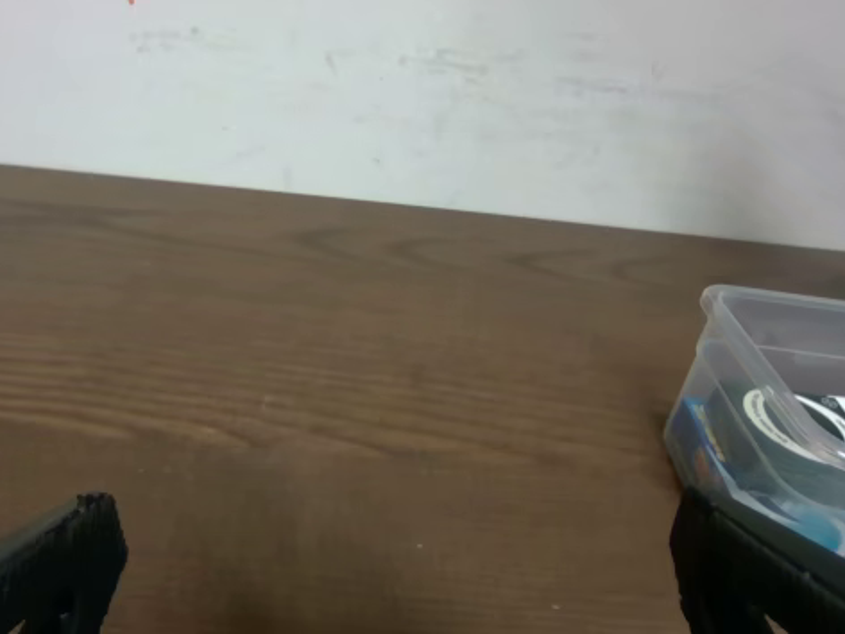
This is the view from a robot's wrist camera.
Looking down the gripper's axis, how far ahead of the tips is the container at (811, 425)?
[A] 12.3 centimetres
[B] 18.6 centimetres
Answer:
[A] 12.3 centimetres
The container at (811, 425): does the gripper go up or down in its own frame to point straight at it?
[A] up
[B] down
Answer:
[B] down
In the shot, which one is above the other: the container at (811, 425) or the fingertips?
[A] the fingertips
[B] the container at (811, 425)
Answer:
[B] the container at (811, 425)
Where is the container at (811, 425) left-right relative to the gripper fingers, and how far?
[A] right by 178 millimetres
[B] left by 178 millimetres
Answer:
[A] right by 178 millimetres
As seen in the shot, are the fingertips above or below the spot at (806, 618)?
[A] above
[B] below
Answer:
[A] above
